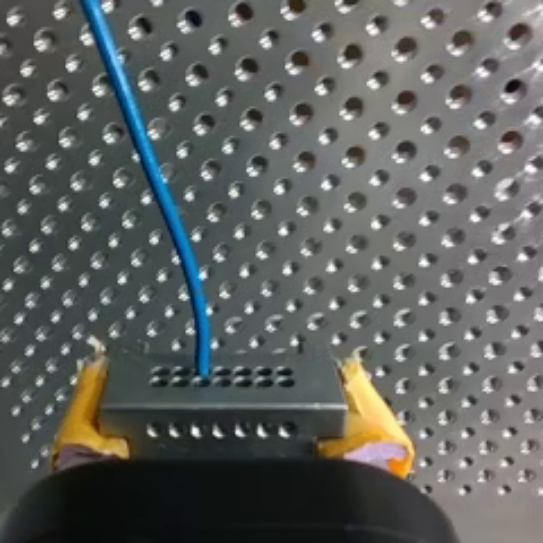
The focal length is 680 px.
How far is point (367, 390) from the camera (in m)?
0.123
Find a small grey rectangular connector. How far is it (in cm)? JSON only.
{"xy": [259, 410], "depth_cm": 11.2}
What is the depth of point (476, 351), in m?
0.322
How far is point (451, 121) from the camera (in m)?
0.270
